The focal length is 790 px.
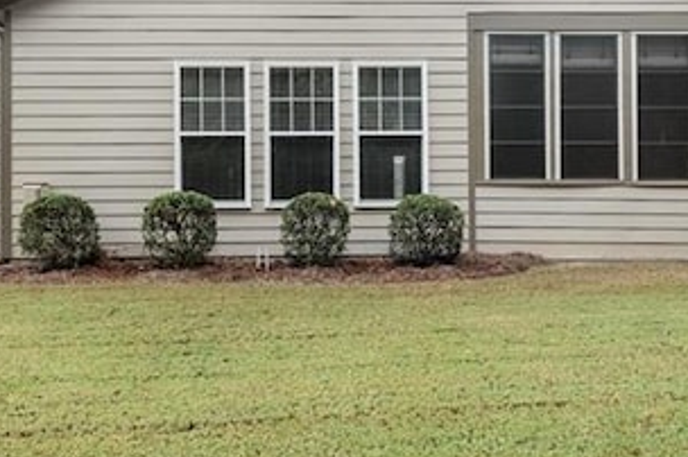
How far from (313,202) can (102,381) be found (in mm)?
4881

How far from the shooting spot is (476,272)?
9118 mm

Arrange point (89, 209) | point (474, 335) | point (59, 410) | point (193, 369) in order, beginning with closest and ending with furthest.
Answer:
point (59, 410) < point (193, 369) < point (474, 335) < point (89, 209)

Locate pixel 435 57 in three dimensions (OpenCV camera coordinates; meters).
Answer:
(1.17, -2.20, 10.03)

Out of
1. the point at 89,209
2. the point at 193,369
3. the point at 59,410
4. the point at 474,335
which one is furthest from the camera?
the point at 89,209

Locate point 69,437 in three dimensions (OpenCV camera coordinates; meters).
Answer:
(-1.31, 1.00, 3.80)

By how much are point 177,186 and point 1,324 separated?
12.6ft

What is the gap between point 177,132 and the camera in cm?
1001

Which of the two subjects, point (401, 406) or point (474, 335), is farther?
point (474, 335)

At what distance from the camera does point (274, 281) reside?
8746 millimetres

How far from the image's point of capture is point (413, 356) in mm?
5398

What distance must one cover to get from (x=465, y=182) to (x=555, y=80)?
1.74 metres

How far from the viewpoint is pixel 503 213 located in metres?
10.2

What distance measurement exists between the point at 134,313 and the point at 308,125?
4.01 metres

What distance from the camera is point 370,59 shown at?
10045mm

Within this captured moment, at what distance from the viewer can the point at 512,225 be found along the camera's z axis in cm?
1020

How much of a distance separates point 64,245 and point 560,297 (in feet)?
18.7

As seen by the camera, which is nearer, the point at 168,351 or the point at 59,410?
the point at 59,410

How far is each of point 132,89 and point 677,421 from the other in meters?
7.90

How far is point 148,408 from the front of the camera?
13.9 feet

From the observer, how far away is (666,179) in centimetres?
1013

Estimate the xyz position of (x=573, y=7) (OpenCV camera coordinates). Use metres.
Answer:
(2.93, -2.82, 9.99)
